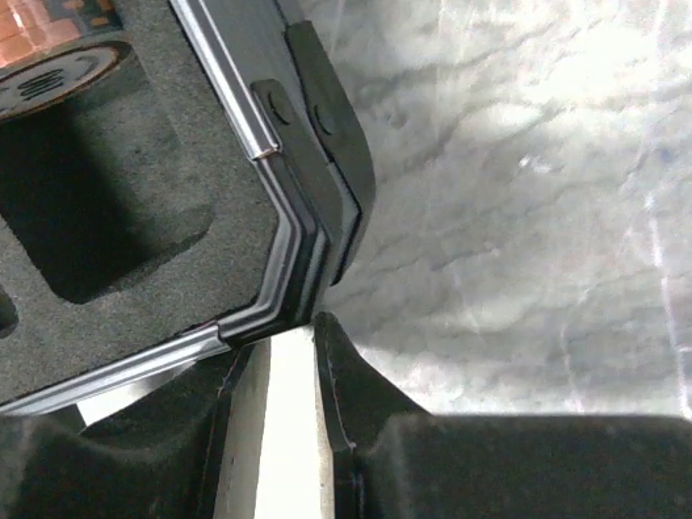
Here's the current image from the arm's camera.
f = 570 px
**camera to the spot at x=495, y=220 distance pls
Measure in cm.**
13.3 centimetres

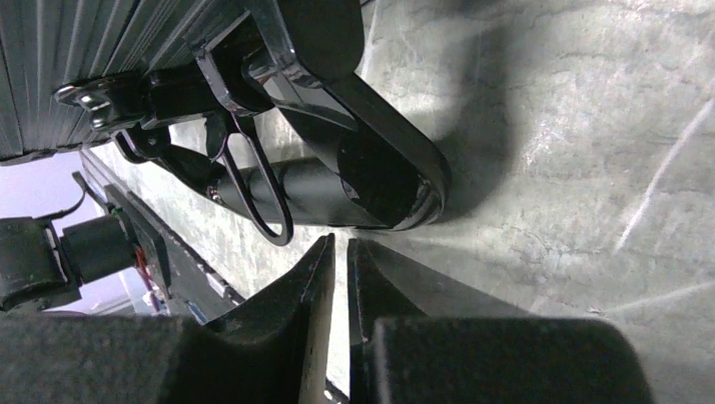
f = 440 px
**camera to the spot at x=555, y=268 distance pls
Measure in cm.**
9.6 centimetres

